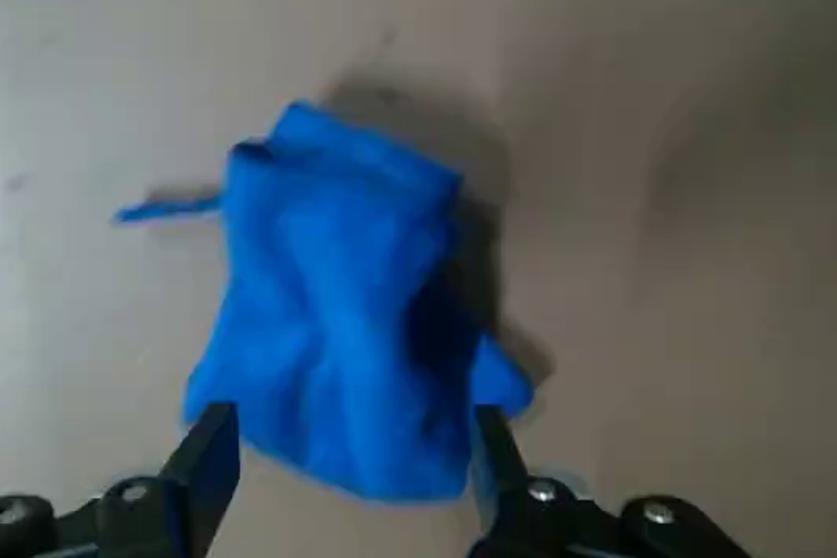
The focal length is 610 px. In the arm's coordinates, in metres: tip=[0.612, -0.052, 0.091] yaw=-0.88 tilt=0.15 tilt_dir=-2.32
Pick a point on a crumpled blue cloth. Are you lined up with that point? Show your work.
Crumpled blue cloth: at (341, 319)
Going straight down, the gripper lands at: (363, 339)
Offset right in the picture ≈ -0.008 m
Offset up in the picture ≈ 0.006 m
Picture right, in the arm's axes = (cos(yaw), sin(yaw)) = (cos(-0.88), sin(-0.88)) = (0.637, -0.771)
Picture up, in the arm's axes = (-sin(yaw), cos(yaw)) = (0.771, 0.637)
Move = offset right * picture right + offset up * picture up = -0.008 * (0.637, -0.771) + 0.006 * (0.771, 0.637) = (0.000, 0.010) m
Goal = tip + move = (0.612, -0.052) + (0.000, 0.010) = (0.612, -0.042) m
Distance to move = sqrt(0.000^2 + 0.010^2) = 0.010 m
Lined up (within 0.02 m)? 0.010 < 0.02, so yes
